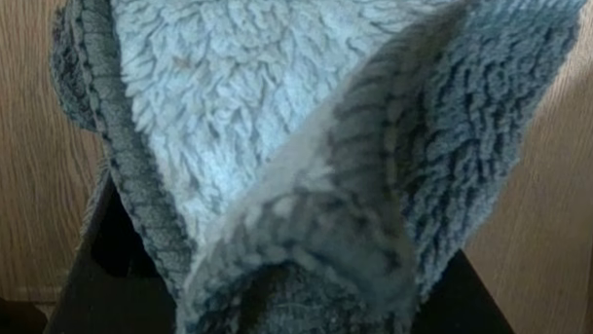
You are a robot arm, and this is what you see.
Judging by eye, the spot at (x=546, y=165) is 53.6 centimetres from the camera.
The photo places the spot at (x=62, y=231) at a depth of 50.9 centimetres.
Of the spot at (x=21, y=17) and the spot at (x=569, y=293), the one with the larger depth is the spot at (x=569, y=293).
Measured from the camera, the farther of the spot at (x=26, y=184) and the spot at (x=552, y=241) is the spot at (x=552, y=241).
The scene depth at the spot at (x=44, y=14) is 42.1 centimetres.
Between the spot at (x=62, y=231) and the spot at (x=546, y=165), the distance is 39.4 centimetres.
